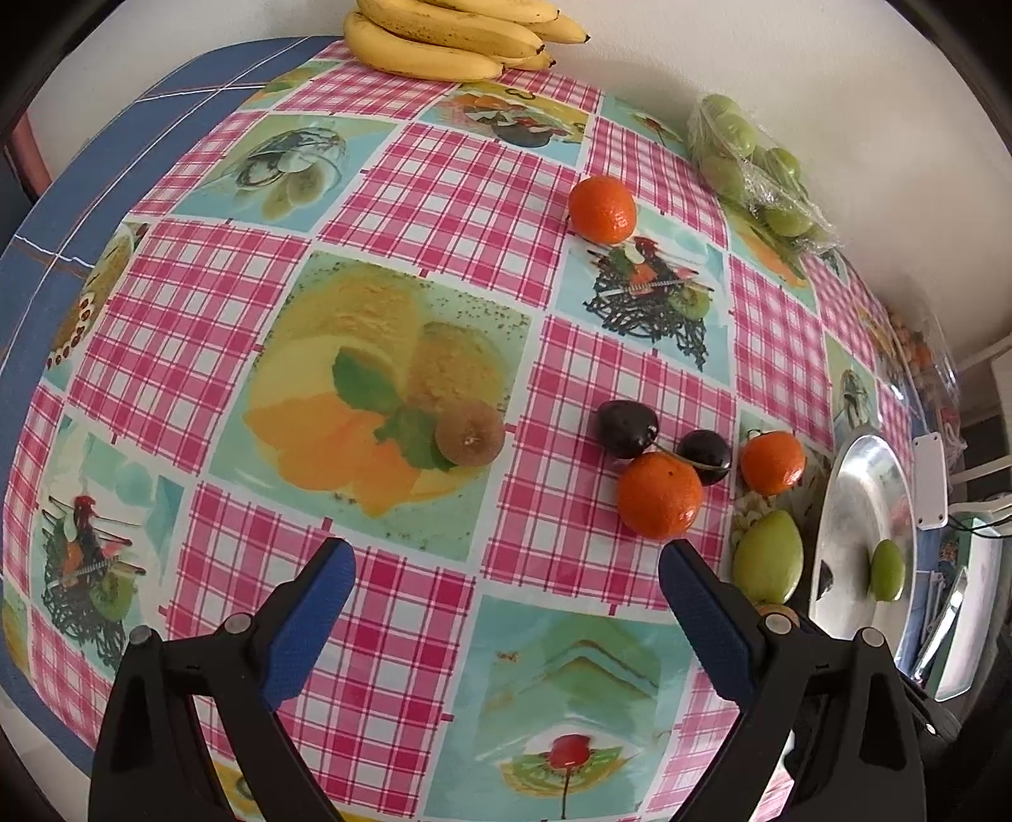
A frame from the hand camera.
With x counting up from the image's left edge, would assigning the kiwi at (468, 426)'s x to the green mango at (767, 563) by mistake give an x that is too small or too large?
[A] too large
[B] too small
B
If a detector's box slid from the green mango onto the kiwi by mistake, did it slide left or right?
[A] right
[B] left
B
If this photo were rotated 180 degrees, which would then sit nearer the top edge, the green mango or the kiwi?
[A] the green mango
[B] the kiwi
A
